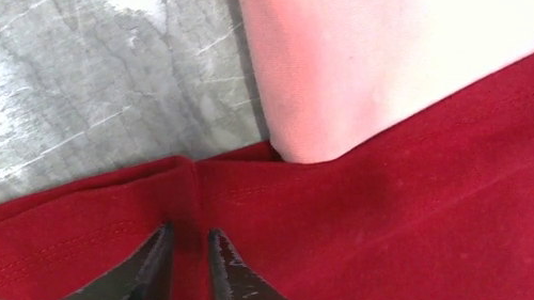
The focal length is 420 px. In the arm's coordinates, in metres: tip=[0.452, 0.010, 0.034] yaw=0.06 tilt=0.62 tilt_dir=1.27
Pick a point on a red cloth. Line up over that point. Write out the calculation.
Red cloth: at (425, 222)
Spot straight below the gripper: (184, 225)
Error right in the image ≈ 0.110 m
Error up in the image ≈ -0.009 m
Image right, in the arm's axes = (cos(yaw), sin(yaw)) = (cos(0.06), sin(0.06)) = (0.998, 0.060)
Image up, in the arm's axes = (-sin(yaw), cos(yaw)) = (-0.060, 0.998)
Move = error right × image right + error up × image up = 0.110 × (0.998, 0.060) + (-0.009) × (-0.060, 0.998) = (0.110, -0.002) m
Target = tip + move = (0.452, 0.010) + (0.110, -0.002) = (0.562, 0.008) m
Length of the move = √(0.110² + (-0.002)²) = 0.110 m
Lined up to begin with (within 0.02 m)? 0.110 ≥ 0.02, so no
